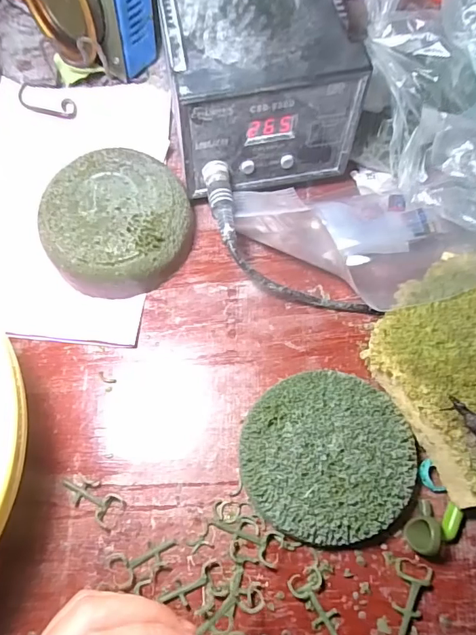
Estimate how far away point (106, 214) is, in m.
0.299
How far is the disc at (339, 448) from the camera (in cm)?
27.8
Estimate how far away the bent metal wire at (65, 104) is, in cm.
35.9
